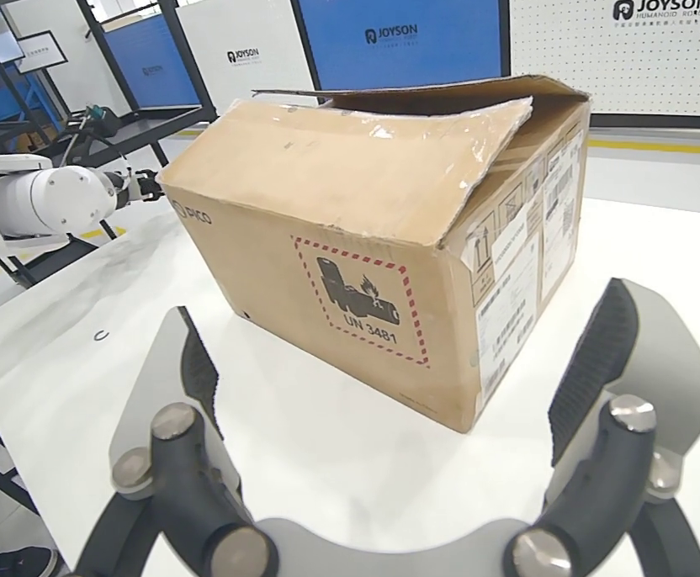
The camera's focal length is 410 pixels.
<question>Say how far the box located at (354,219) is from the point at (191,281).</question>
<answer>40.6 centimeters</answer>
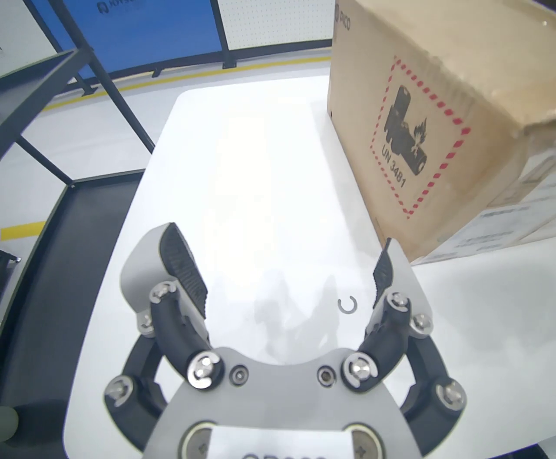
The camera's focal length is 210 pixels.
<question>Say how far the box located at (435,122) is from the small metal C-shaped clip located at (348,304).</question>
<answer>16.5 centimeters</answer>
